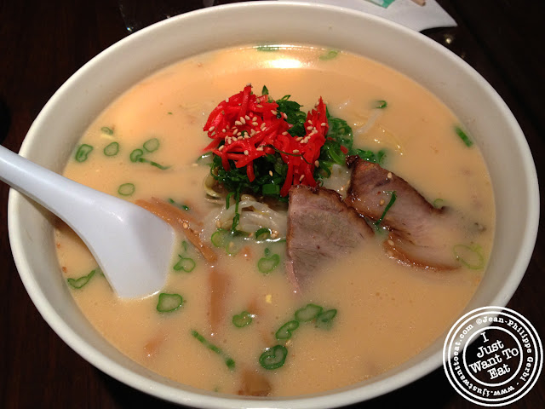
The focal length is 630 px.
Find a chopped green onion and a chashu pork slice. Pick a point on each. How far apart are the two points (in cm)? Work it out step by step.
Chopped green onion: at (214, 349), depth ~ 23.9 cm
Chashu pork slice: at (404, 216), depth ~ 26.2 cm
Gap in the image plane ~ 9.1 cm
Depth gap = 26.2 - 23.9 = 2.3 cm
Distance = sqrt(gap in the image plane**2 + depth gap**2) = sqrt(9.1**2 + 2.3**2) = 9.4 cm
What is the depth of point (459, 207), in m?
0.27
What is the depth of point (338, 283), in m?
0.25
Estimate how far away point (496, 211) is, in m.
0.27
